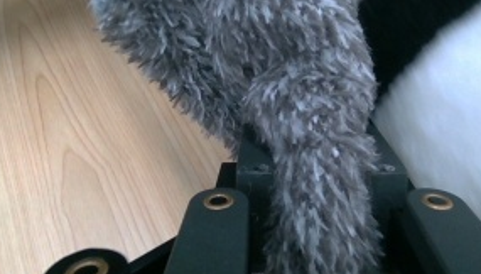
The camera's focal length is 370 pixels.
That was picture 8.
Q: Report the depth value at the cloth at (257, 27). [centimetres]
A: It's 8.7 cm away.
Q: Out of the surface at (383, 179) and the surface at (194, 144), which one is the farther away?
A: Probably the surface at (194, 144).
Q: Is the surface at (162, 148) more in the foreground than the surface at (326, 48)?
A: no
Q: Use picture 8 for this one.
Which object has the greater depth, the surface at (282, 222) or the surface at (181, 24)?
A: The surface at (181, 24) is more distant.
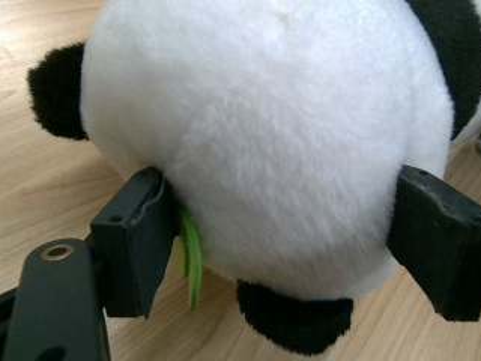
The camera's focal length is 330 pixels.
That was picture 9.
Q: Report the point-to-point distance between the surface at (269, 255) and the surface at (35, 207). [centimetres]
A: About 11.2 cm apart.
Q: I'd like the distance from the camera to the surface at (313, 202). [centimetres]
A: That's 7.6 cm.
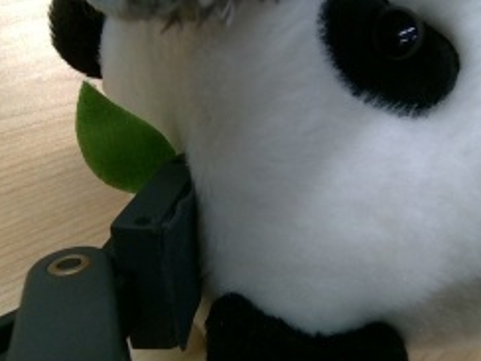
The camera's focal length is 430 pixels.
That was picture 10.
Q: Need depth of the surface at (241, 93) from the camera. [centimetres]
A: It's 8.2 cm away.
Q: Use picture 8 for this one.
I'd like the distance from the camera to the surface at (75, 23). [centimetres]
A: Roughly 24.5 cm.
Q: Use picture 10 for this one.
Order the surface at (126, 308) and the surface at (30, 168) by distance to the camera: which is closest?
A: Should be the surface at (126, 308).
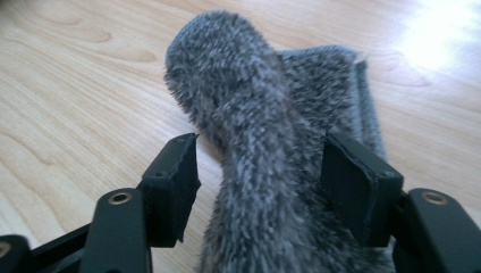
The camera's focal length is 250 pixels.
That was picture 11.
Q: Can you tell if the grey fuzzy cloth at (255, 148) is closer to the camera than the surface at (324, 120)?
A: yes
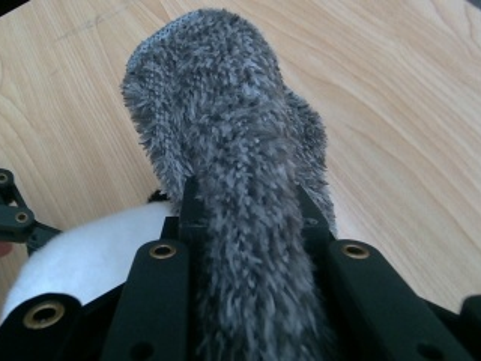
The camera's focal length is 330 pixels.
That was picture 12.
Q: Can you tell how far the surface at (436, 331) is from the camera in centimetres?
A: About 5.4 cm from the camera.
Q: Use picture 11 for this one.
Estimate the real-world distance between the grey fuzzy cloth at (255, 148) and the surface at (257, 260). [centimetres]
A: Around 3.3 cm.
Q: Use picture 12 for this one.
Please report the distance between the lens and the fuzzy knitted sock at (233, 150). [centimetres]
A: Roughly 8.6 cm from the viewpoint.
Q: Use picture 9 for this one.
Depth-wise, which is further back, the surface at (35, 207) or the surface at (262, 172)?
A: The surface at (35, 207) is further away.
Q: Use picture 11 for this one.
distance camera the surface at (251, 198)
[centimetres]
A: Its depth is about 7.2 cm.
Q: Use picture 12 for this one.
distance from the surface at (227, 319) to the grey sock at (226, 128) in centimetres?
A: 5.0 cm or so.
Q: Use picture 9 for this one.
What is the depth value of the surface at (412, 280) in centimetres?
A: It's roughly 17.7 cm from the lens.
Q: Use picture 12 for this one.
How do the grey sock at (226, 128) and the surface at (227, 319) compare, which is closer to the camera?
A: The surface at (227, 319) is nearer the lens.
